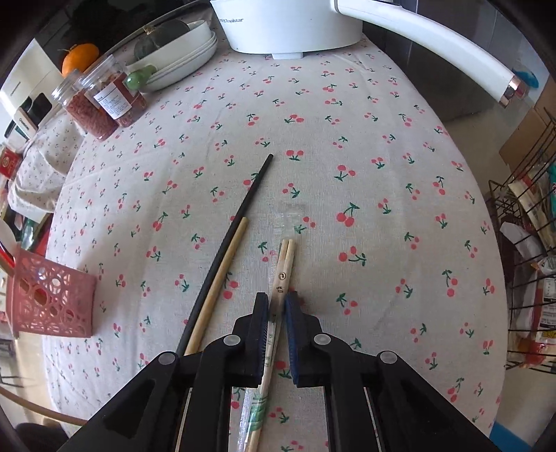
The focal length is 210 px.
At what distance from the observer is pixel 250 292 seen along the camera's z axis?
0.436 ft

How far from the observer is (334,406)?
48 millimetres

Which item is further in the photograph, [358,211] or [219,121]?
[219,121]

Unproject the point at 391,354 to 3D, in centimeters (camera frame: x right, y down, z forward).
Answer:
(4.3, 4.2, 6.6)

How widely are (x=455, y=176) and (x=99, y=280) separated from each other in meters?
0.346

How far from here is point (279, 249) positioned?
13.9 centimetres

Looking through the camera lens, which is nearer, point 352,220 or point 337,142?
point 352,220

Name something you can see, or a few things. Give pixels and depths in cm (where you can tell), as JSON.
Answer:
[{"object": "long handle", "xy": [441, 41]}, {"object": "black chopstick", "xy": [229, 236], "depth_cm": 14.6}, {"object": "wooden chopstick", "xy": [222, 275], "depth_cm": 13.8}]

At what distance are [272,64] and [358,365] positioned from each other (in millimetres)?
320

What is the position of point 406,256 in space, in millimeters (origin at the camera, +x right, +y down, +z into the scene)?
(82, 8, 122)

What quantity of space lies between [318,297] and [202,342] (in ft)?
0.271

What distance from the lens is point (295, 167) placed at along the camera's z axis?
0.156 metres

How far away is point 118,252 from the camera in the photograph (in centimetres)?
16.2

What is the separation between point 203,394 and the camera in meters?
0.050

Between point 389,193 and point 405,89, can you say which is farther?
point 405,89

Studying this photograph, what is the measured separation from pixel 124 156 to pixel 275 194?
0.215 metres

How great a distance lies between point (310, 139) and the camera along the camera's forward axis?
16.2 centimetres

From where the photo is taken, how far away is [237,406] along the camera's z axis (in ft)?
0.360
